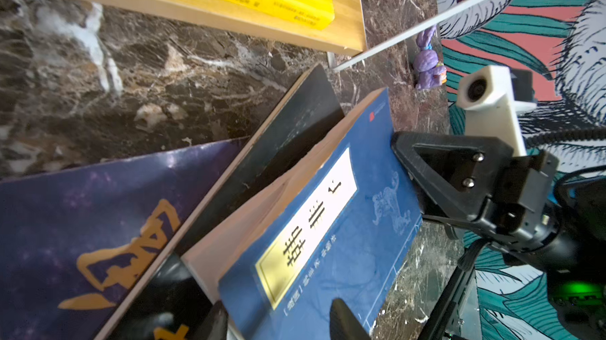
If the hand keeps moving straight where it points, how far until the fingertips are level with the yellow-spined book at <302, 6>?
10.1 centimeters

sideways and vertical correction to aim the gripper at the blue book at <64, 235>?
7.1 centimeters to the left, 3.9 centimeters up

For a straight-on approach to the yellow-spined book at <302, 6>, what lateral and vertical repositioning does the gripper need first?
1.5 centimeters to the right, 11.5 centimeters up

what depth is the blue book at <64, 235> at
7.5 centimeters

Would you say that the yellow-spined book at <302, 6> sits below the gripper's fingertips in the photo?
no

